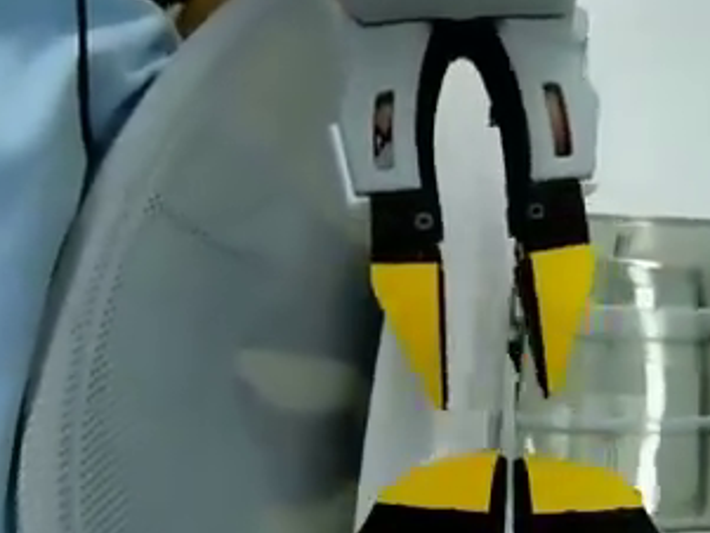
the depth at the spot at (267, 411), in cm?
The depth is 29.9 cm.
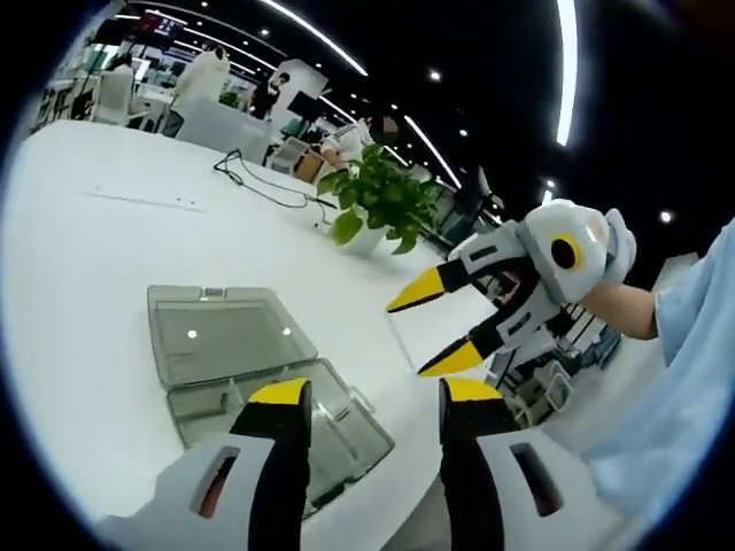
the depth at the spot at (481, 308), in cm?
The depth is 123.2 cm.
